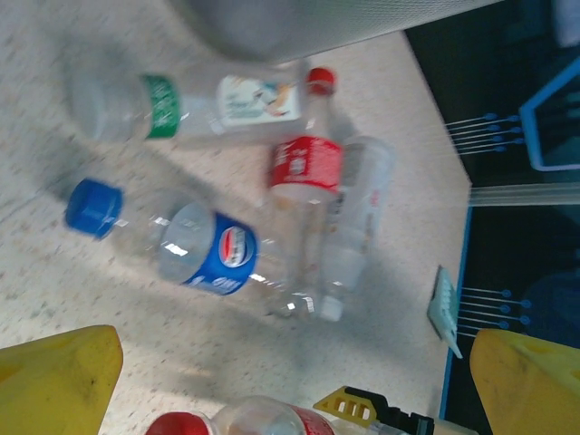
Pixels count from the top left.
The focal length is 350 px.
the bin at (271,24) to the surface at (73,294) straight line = 21.9 cm.
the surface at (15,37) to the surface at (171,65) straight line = 9.6 cm.
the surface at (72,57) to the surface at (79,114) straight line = 4.2 cm.
